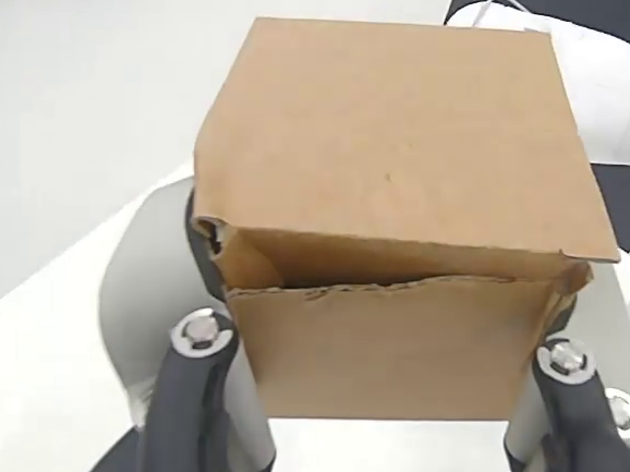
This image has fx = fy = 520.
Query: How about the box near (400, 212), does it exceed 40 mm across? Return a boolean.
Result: true
